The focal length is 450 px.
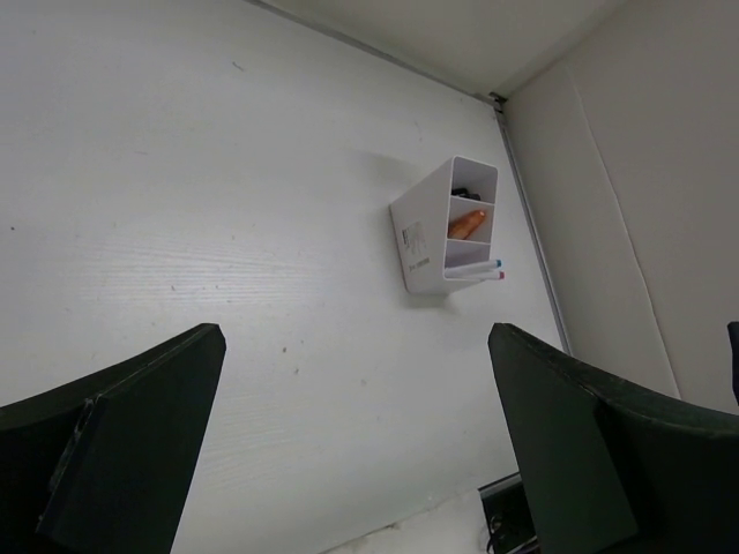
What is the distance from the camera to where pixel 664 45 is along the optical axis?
30.17 inches

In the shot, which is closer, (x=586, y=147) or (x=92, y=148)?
(x=92, y=148)

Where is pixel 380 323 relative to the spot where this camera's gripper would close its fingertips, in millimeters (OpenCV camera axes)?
(16, 36, 437)

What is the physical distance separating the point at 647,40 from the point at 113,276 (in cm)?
91.6

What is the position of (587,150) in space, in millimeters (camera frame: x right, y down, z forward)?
(418, -259, 874)

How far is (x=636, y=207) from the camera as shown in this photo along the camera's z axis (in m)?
0.801

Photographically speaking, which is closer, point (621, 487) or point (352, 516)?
point (621, 487)

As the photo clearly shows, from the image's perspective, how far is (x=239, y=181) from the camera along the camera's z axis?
52.3 centimetres

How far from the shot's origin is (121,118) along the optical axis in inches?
18.14

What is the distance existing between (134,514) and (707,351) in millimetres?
859

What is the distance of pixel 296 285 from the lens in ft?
1.729

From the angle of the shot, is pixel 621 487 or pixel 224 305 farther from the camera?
pixel 224 305

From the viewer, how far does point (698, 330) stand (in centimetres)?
72.8

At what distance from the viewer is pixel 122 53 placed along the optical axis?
484 millimetres

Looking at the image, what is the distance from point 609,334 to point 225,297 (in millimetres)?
702

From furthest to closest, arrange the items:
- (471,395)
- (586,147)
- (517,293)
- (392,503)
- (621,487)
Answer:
(586,147) > (517,293) > (471,395) > (392,503) > (621,487)

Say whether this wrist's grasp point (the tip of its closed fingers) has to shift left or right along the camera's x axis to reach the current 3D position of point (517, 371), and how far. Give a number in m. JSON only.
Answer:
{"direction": "right", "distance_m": 0.046}

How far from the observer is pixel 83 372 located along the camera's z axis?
1.227 ft

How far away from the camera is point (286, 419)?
469 mm

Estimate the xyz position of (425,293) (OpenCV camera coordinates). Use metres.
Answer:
(0.075, 0.014, 0.647)

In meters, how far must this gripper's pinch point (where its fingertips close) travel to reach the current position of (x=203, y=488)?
0.337

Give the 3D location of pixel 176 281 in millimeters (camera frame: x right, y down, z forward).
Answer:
(-194, -3, 444)

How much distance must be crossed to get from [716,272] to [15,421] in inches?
34.57

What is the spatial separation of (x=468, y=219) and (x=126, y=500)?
1.940ft

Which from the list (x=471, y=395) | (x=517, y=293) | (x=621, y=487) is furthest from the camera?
(x=517, y=293)

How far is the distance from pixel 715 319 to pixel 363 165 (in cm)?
60.5

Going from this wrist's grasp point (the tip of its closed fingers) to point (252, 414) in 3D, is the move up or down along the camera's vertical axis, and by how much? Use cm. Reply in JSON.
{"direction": "down", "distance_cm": 11.5}
